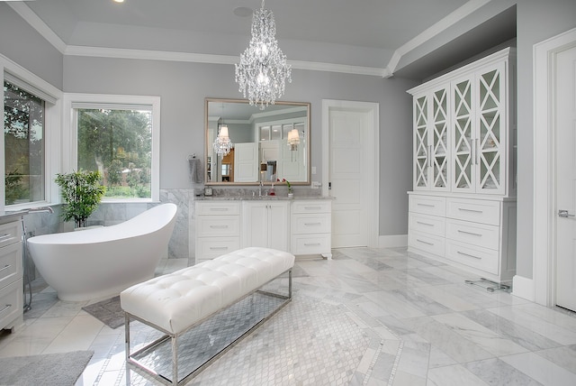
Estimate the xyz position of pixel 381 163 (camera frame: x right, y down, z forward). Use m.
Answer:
(1.47, -0.46, 4.71)

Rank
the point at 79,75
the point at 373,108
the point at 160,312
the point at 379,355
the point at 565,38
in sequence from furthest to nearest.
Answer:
the point at 373,108
the point at 79,75
the point at 565,38
the point at 379,355
the point at 160,312

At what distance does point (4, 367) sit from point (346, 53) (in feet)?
15.4

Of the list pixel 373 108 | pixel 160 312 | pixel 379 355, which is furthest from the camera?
pixel 373 108

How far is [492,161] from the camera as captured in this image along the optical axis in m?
3.20

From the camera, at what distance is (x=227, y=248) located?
12.2 ft

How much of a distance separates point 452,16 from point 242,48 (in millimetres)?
2579

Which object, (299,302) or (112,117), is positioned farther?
(112,117)

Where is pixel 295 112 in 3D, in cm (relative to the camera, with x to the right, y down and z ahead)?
(11, -117, 433)

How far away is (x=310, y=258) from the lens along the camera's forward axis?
4078 mm

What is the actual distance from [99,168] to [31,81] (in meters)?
1.23

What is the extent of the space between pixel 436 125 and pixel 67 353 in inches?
174

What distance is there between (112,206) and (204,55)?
2.34 m

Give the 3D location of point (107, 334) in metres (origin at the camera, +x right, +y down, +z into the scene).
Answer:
(-1.23, 0.96, 2.04)

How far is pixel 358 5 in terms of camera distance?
10.9 feet

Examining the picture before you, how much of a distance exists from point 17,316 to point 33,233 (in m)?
1.26

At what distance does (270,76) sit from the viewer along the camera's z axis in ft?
11.4

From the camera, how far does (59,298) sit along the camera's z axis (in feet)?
8.64

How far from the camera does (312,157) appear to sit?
4.40 m

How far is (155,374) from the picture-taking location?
1560 millimetres

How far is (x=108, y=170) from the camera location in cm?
400

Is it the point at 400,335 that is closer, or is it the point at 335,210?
the point at 400,335

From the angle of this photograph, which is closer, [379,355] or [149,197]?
[379,355]
